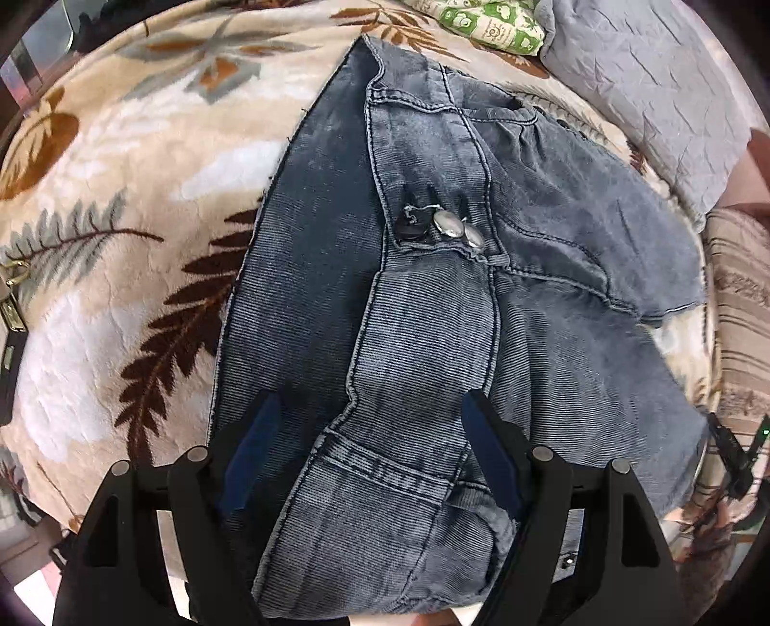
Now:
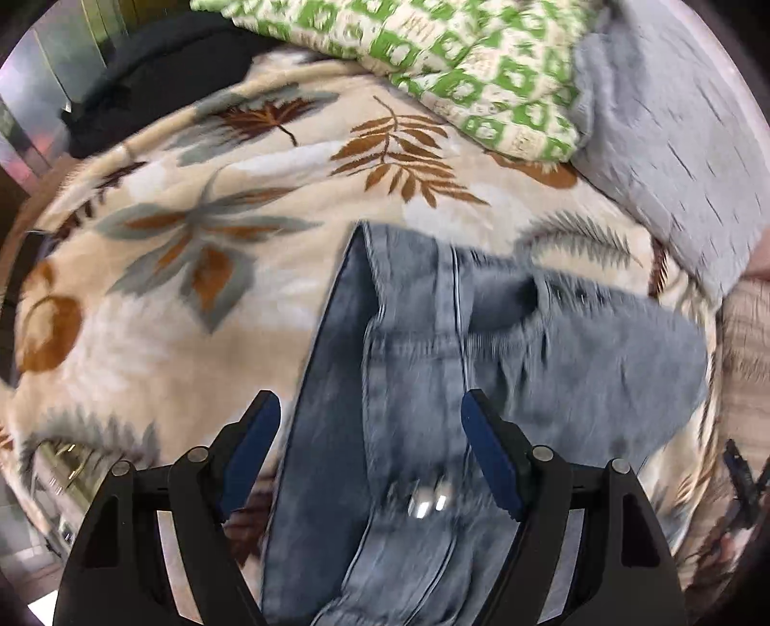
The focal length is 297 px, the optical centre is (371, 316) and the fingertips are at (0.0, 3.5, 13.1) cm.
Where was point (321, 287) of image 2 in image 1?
[322, 77]
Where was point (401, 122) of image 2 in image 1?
[388, 10]
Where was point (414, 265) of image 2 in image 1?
[406, 65]
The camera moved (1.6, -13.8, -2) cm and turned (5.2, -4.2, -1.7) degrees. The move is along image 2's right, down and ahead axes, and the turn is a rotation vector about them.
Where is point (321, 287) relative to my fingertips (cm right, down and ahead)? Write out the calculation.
Same point in image 1: (322, 77)
Lens distortion: too large to triangulate
Depth by eye ≈ 19.5 cm
Right of the camera = (x - centre x) × depth / focal length = (321 - 371) × 19.5 / 297 = -3.3 cm
Down from the camera = (y - centre y) × depth / focal length = (287 - 316) × 19.5 / 297 = -1.9 cm
From the fingertips = (right, down, depth) - fingertips = (-3.3, -1.9, 19.5) - (0.0, 3.5, 13.1) = (-3.3, -5.4, 6.4) cm
Is that point where the fingertips would close? no
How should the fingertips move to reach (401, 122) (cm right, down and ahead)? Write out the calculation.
Same point in image 1: (388, 10)
Lens distortion: too large to triangulate
Depth by eye ≈ 24.6 cm
Right of the camera ≈ 3.0 cm
Down from the camera ≈ -19.1 cm
From the fingertips = (right, down, depth) - fingertips = (3.0, -19.1, 24.6) - (0.0, 3.5, 13.1) = (3.0, -22.6, 11.5) cm
Is that point where the fingertips would close? no
